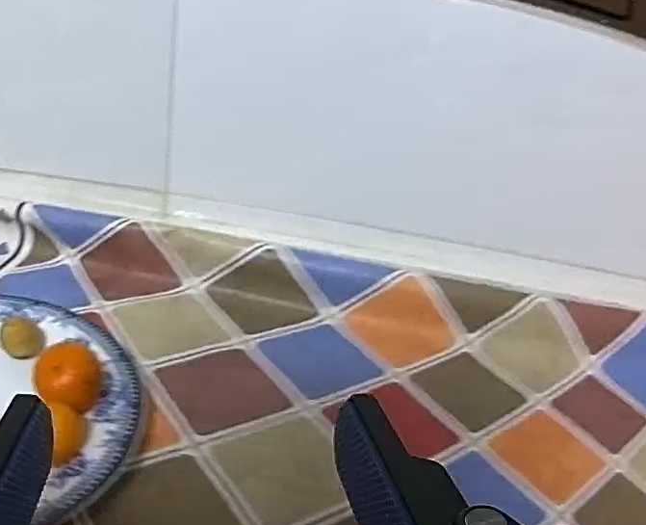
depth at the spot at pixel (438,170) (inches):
17.4
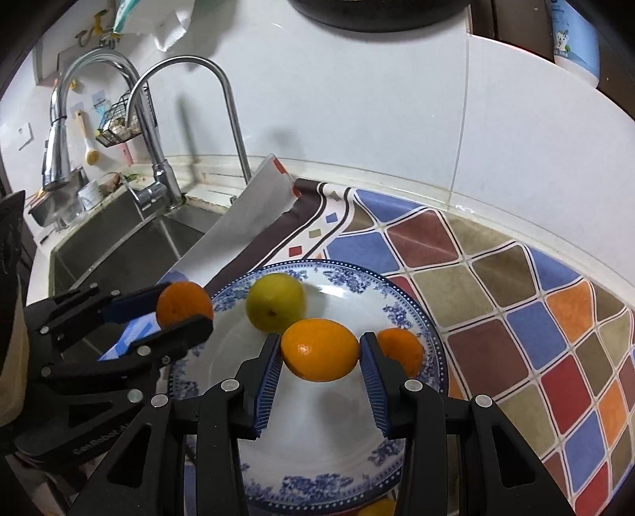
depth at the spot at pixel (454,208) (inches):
9.6
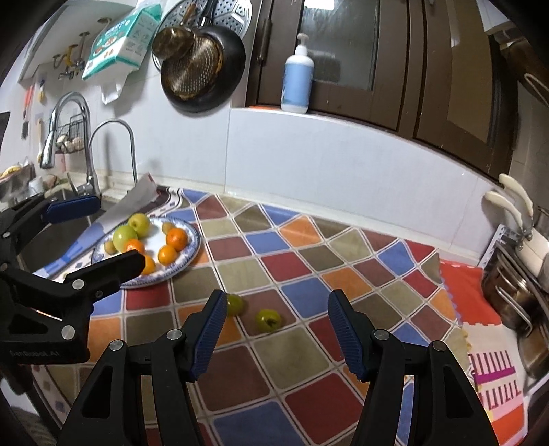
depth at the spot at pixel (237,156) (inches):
17.4
